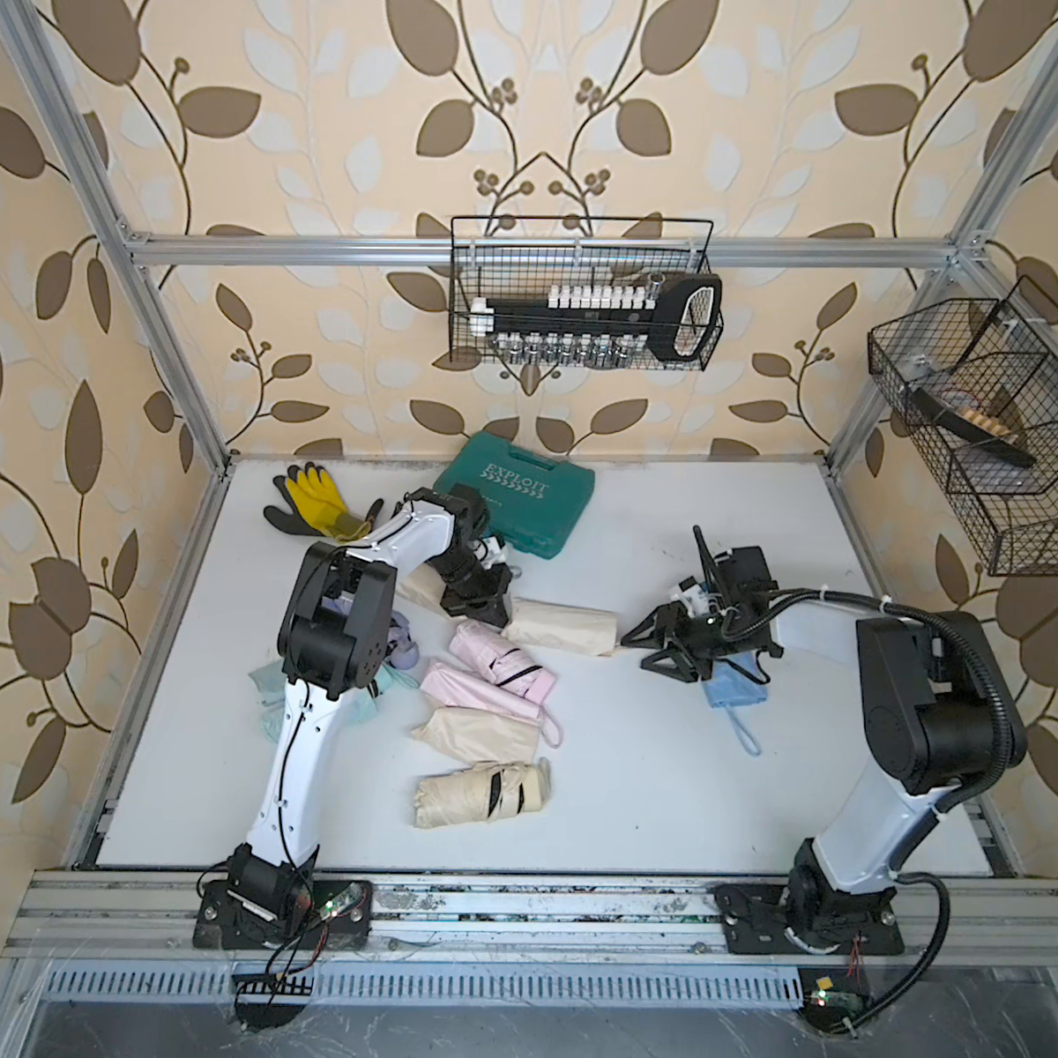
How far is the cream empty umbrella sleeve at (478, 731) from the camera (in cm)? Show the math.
Physical span ≈ 15.7 cm
Endpoints: (423, 719), (534, 743)
Span in pixels = √((534 − 423)² + (743 − 719)²) = 114 px
Focal length ≈ 650 px
Distance = focal length × physical span ÷ span in pixels = 650 × 15.7 ÷ 114 = 89.5 cm
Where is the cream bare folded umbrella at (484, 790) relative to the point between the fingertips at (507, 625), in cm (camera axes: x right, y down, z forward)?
-3.4, 17.3, -20.2
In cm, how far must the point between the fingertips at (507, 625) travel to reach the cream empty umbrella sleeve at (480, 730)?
18.0
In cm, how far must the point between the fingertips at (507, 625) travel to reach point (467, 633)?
8.6
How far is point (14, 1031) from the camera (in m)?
0.687
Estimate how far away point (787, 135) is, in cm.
83.4
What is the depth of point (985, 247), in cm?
90.4
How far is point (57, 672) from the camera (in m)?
0.832
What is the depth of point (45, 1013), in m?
0.708
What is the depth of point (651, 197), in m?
0.886
